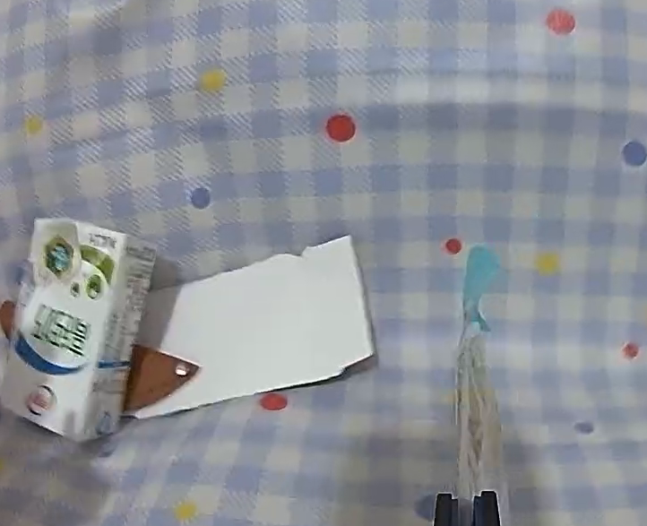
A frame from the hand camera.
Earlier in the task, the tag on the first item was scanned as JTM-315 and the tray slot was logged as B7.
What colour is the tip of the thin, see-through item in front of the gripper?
Teal blue
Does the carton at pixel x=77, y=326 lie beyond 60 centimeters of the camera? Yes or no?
no
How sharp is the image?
Somewhat soft and blurry
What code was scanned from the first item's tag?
JTM-315
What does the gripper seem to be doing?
It seems to be picking up or holding a thin, clear item above a cloth-covered surface.
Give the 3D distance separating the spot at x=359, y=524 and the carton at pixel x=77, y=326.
approx. 17.6 centimeters
